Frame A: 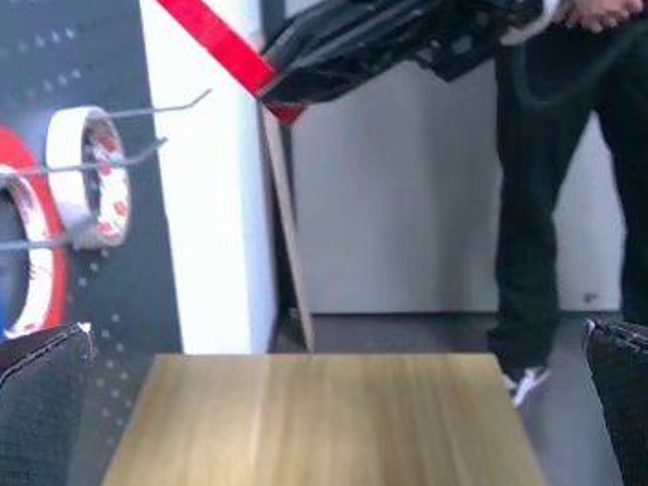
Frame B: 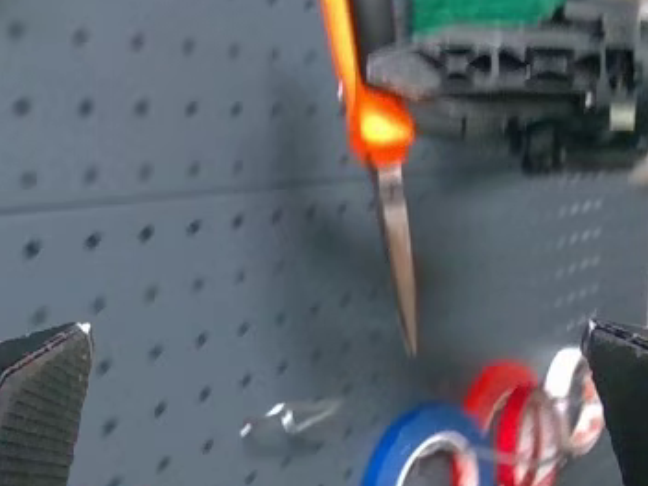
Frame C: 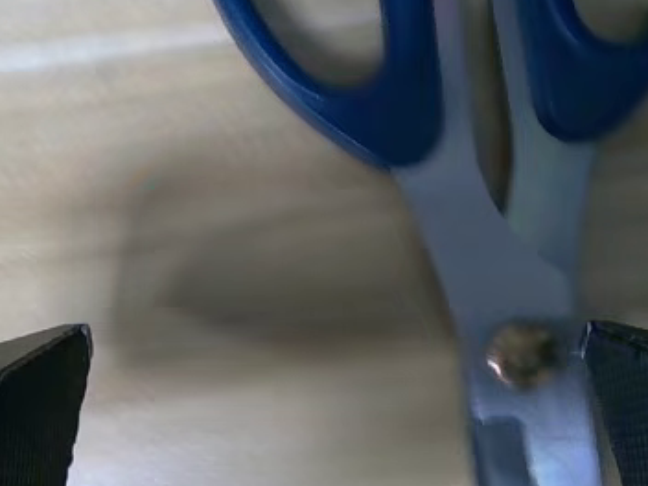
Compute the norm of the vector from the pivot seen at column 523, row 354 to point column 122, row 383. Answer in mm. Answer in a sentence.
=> From the pivot seen at column 523, row 354 to point column 122, row 383 it is 62 millimetres.
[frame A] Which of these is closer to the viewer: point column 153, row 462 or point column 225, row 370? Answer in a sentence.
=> Point column 153, row 462 and point column 225, row 370 differ in depth, and the closer of them is point column 153, row 462.
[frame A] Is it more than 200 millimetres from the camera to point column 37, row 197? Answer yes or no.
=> Yes.
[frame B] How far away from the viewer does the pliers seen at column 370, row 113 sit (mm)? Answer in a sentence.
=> Along the camera's viewing axis, the pliers seen at column 370, row 113 are 260 millimetres out.
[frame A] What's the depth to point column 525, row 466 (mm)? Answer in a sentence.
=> The distance from the camera to point column 525, row 466 is 464 millimetres.
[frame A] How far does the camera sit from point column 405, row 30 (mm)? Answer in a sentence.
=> The distance from the camera to point column 405, row 30 is 287 millimetres.
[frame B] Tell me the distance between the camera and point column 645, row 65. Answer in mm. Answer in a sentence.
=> The camera sees point column 645, row 65 at a depth of 271 millimetres.
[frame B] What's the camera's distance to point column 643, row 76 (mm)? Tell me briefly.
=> Point column 643, row 76 sits 271 millimetres from the camera.
